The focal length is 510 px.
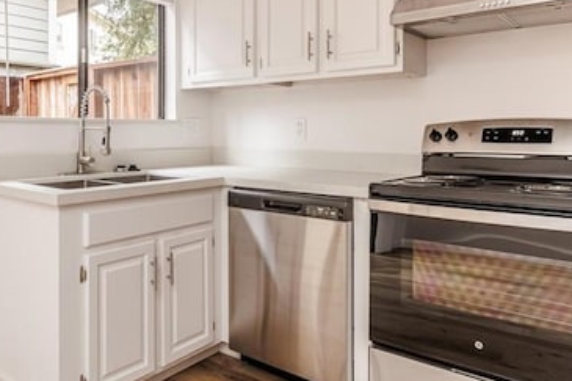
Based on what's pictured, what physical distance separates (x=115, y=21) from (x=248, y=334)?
6.29 ft

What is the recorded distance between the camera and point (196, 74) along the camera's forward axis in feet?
9.81

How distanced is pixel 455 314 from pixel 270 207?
2.79 ft

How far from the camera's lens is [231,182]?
97.7 inches

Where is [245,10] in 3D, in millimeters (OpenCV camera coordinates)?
(-228, -1006, 2753)

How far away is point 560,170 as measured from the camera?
2223mm

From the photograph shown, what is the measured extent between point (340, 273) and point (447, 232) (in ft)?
1.58

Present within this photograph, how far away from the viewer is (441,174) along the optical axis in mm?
2458

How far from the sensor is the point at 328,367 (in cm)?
229

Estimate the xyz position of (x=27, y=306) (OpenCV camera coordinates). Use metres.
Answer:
(-1.03, 0.46, 1.94)

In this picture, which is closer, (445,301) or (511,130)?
(445,301)

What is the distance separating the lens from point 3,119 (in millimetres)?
2169

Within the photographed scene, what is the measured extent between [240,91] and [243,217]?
43.9 inches

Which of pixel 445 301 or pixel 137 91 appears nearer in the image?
pixel 445 301

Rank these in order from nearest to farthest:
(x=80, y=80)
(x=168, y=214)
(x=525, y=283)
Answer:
(x=525, y=283)
(x=168, y=214)
(x=80, y=80)

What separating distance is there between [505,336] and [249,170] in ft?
4.94

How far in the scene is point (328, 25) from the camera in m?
2.50

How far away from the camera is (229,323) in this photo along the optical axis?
2.57 metres

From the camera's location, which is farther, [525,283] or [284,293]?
[284,293]

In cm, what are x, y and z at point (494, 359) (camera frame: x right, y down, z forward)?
(68, 55, 190)

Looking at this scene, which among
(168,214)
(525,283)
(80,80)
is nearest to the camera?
(525,283)

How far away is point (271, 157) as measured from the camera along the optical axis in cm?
314

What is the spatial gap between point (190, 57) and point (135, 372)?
180 centimetres
